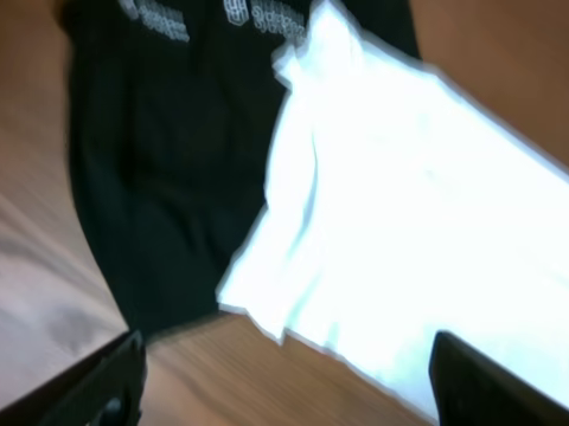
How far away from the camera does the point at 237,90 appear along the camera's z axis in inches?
15.81

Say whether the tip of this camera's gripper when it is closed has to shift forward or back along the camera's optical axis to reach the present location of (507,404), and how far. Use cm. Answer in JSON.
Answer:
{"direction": "back", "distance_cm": 3.3}

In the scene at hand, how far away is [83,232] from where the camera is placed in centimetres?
38.8

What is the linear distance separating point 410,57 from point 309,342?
31.7 cm

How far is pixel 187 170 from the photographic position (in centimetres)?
39.6

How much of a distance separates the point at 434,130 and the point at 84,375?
406 mm

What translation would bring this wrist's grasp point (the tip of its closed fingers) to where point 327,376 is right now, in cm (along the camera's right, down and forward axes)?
(4.4, 13.4, 29.7)

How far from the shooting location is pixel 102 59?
39.7 centimetres

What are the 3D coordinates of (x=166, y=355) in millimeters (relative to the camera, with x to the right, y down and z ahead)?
(-119, 145, 390)

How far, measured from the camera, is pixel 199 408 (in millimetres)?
388

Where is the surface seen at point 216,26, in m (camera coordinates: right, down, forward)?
(-0.071, -0.196, 0.404)

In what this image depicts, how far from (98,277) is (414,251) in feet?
1.07

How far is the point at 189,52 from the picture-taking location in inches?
15.70

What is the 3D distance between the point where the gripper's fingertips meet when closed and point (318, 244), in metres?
0.30

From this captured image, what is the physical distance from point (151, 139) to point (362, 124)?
0.22 meters

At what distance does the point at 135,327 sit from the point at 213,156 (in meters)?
0.19

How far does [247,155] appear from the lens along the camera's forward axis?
0.40 metres

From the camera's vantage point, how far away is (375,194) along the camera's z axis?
1.317 feet

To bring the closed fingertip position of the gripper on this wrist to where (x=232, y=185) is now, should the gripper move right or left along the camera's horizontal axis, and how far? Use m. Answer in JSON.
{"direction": "left", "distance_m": 0.053}

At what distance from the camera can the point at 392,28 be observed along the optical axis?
0.40 m

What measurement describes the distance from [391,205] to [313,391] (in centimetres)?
20.8

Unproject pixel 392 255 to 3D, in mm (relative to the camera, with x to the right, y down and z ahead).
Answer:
(113, 44, 398)
